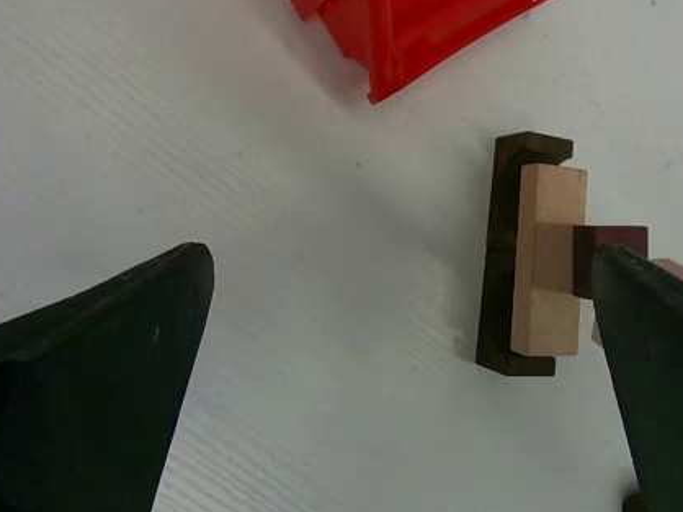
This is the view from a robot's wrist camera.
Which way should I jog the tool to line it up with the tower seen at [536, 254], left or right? Right.
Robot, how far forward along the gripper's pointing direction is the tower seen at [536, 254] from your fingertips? 9.4 cm.
